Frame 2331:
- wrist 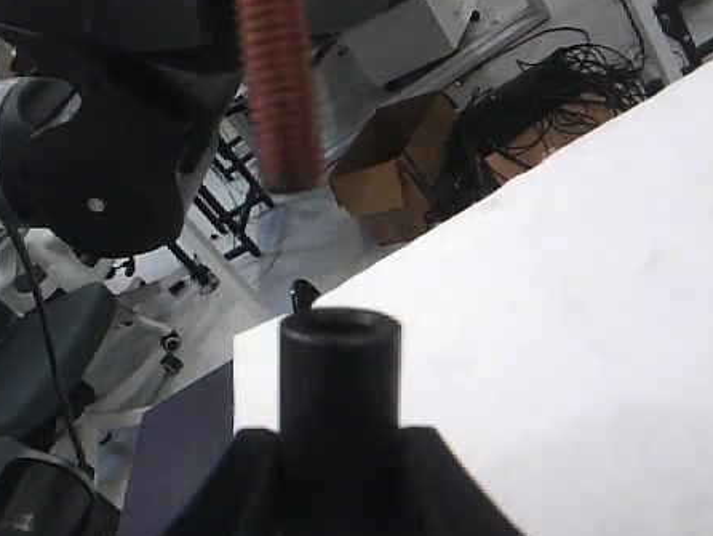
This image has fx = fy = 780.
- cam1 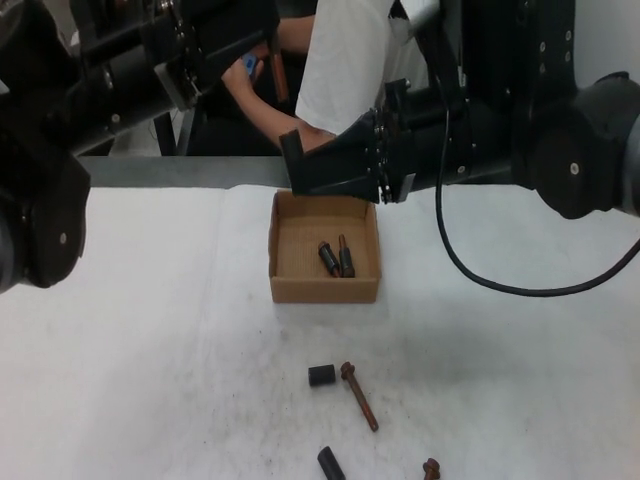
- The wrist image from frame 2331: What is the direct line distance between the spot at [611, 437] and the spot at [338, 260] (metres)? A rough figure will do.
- 2.0 m
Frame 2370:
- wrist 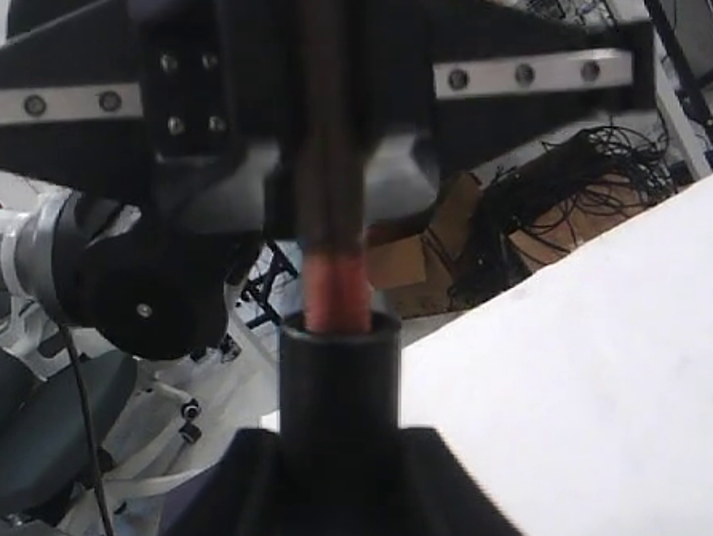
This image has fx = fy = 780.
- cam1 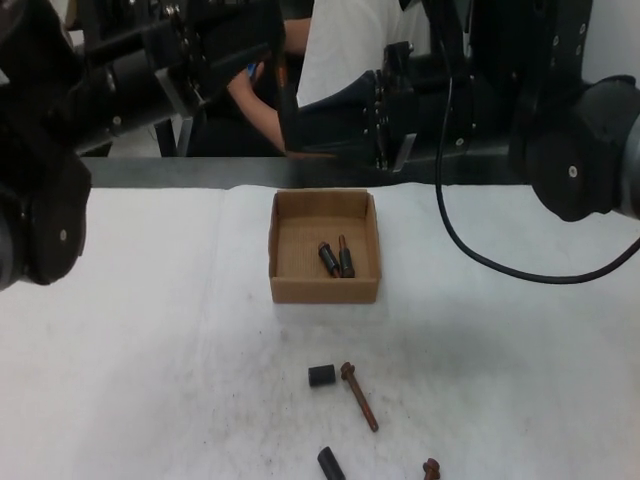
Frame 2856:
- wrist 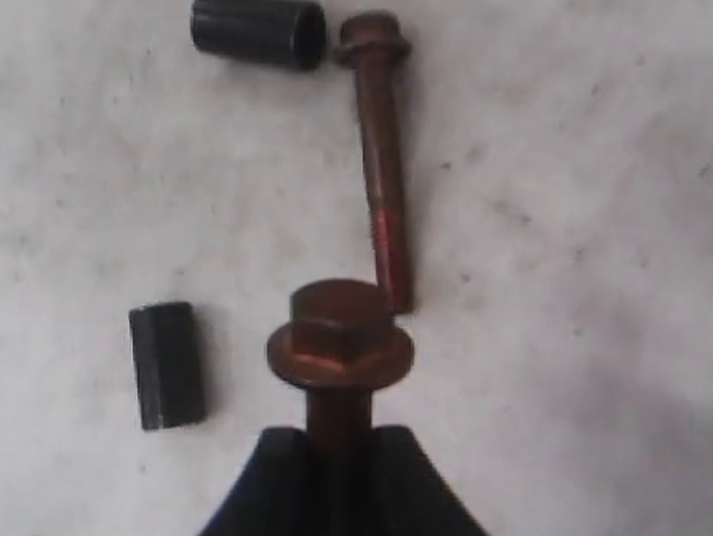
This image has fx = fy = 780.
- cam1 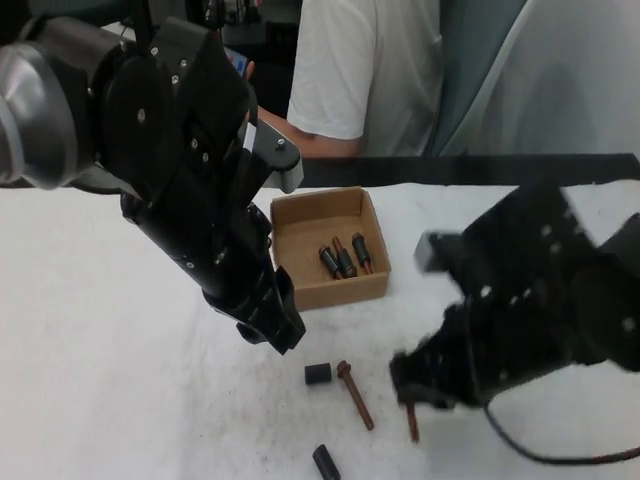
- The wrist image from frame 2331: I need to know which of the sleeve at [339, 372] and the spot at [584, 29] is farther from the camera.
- the spot at [584, 29]
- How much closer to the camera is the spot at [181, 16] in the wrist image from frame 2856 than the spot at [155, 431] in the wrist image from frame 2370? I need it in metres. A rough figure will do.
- 2.3 m
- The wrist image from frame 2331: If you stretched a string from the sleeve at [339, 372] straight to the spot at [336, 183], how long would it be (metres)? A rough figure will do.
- 2.1 m
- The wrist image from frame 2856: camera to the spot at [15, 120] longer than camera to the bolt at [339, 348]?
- yes
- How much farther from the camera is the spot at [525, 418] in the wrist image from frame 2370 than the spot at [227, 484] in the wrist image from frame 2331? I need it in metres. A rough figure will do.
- 0.5 m
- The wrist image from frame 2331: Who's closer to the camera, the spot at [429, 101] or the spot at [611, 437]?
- the spot at [611, 437]
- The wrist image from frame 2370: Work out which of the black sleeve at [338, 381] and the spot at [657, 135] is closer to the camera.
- the black sleeve at [338, 381]
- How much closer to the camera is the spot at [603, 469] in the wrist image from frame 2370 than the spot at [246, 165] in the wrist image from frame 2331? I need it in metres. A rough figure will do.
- 2.8 m
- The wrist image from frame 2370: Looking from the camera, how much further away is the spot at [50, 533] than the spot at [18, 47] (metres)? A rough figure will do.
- 0.3 m
